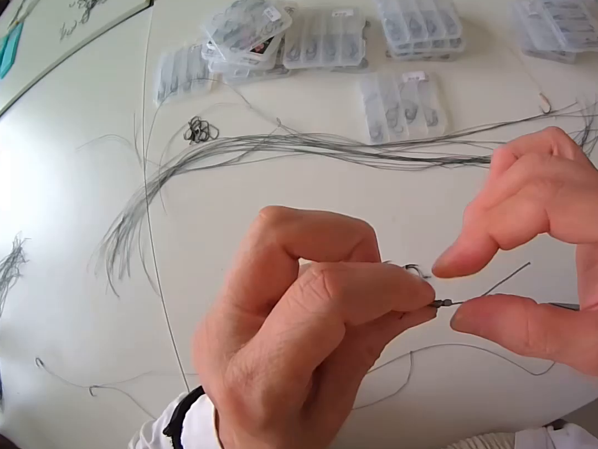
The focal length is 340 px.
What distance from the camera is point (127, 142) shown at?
0.348m

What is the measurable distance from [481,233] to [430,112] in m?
0.219

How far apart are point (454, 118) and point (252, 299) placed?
259mm

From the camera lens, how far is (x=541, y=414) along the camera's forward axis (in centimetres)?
22.6

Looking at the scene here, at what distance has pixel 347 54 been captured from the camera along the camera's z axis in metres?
0.273

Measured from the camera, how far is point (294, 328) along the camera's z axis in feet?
0.254

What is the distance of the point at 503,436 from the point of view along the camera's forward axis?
0.199m

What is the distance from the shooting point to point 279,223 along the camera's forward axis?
0.092 metres

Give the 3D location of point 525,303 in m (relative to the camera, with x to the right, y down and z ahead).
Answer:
(0.066, 0.024, 0.083)

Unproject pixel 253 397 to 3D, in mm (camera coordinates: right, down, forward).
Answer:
(-14, 44, 81)

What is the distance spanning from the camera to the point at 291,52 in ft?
0.926

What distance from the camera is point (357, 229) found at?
9.6cm

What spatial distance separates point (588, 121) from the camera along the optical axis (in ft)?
0.793

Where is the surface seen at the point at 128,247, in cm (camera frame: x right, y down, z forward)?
(-18.0, 2.2, 32.3)
